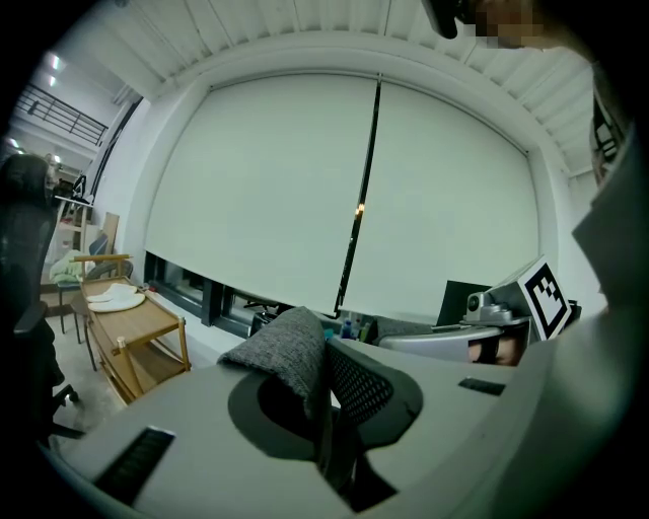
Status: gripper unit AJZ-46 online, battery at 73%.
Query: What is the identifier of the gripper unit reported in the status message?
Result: AJZ-46
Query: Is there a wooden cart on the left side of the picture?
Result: Yes, there is.
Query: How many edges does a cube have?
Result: Twelve edges
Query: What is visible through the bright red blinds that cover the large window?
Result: The blinds covering the large window are not red; they are pale, close to white.
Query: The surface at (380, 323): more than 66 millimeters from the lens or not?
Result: yes
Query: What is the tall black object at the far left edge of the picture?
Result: It is a black office chair.
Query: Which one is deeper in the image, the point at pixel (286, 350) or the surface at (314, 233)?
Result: Between the surface at (314, 233) and the point at pixel (286, 350), the one lying at greater depth is the surface at (314, 233).
